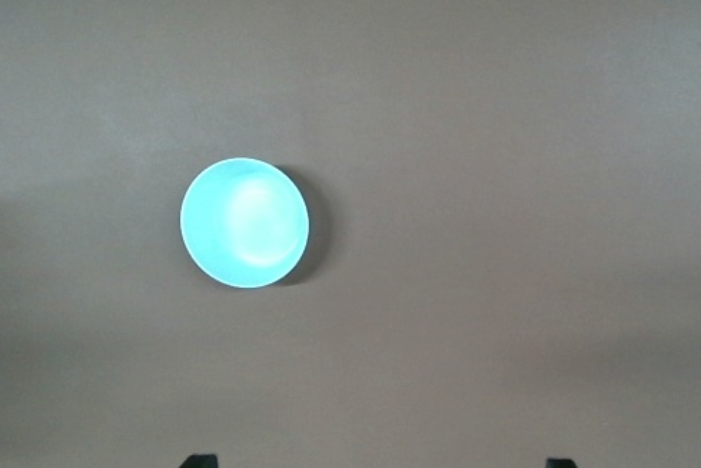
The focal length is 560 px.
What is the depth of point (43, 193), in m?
0.55
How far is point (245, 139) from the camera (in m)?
0.54
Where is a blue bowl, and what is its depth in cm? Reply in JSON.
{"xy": [243, 219], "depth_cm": 54.5}
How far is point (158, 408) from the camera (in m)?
0.58
